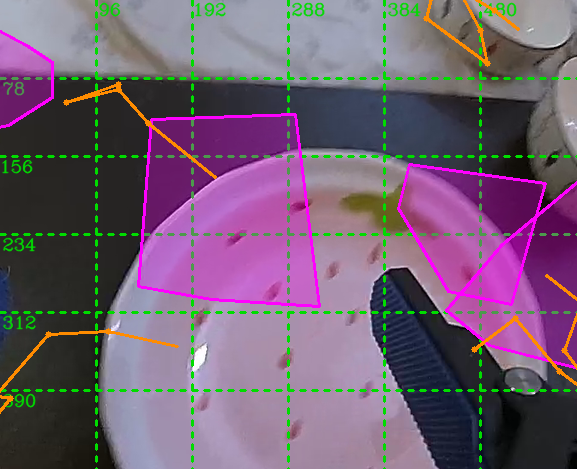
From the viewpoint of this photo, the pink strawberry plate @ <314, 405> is 23.2 cm away.
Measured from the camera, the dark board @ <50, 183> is 25.4 cm away.
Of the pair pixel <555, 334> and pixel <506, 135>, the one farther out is pixel <506, 135>.
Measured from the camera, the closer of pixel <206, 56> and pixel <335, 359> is pixel <335, 359>.
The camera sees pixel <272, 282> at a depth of 24.5 cm.
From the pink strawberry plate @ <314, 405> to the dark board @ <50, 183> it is 17.3 cm.
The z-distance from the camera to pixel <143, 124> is 27.8 cm.
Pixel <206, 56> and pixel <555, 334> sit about 27.7 cm from each other.
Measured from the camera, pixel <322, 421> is 23.1 cm away.
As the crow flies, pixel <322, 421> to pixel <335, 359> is 3.0 cm.
